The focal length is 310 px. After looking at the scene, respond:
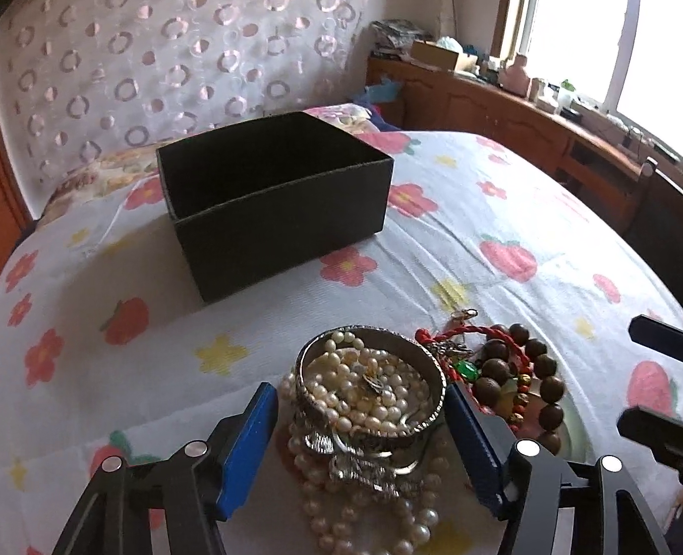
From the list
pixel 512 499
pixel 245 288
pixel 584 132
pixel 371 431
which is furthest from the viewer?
pixel 584 132

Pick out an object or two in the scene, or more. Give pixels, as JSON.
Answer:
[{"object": "brown bead bracelet", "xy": [538, 374]}, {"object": "silver bangle", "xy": [370, 386]}]

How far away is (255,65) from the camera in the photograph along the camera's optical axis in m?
1.56

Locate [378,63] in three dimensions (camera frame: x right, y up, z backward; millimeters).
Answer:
(220, 1480, -1752)

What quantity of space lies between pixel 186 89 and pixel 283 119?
1.82 m

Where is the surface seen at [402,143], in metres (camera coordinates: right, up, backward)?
(0.072, 0.165, -0.349)

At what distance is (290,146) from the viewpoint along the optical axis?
24.9cm

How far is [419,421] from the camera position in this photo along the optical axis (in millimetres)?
103

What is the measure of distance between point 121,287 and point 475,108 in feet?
5.30

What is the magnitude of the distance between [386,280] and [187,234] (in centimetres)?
11.4

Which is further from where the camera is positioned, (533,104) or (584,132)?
(533,104)

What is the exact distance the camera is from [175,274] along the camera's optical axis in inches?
7.16

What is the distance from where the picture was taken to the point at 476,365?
0.14 m

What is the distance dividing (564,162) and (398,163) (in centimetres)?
114.7

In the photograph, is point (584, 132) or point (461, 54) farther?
point (461, 54)

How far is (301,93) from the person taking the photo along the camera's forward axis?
71.05 inches

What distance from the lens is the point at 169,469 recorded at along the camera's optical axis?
2.31 inches

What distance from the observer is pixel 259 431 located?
9.1 cm
